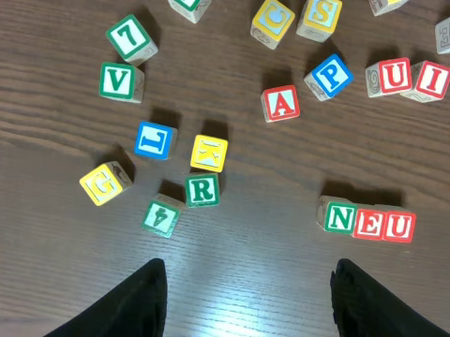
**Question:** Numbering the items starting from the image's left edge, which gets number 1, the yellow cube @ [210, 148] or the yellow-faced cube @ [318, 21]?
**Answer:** The yellow cube

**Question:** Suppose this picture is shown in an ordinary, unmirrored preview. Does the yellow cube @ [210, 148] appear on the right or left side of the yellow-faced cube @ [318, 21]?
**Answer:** Left

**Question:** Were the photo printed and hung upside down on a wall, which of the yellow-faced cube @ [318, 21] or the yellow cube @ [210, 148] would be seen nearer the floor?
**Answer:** The yellow-faced cube

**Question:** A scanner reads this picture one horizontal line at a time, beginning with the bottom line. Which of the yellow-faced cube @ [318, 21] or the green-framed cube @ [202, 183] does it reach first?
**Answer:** The green-framed cube

